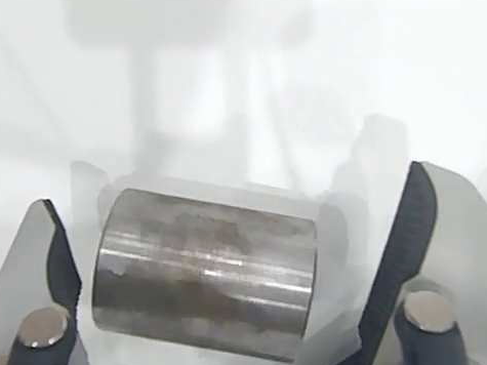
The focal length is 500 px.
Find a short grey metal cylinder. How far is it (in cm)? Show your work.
Position in the image: (193, 273)
Endpoints: (98, 255), (313, 293)
Size in the image = sqrt((313 - 98)^2 + (293 - 255)^2) = 218 px
True size ≈ 5.1 cm
Depth = focal length * true size / size in the image = 500 * 5.1 / 218 = 11.7 cm
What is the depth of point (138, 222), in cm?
12.1
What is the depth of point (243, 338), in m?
0.118
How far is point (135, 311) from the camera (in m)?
0.119
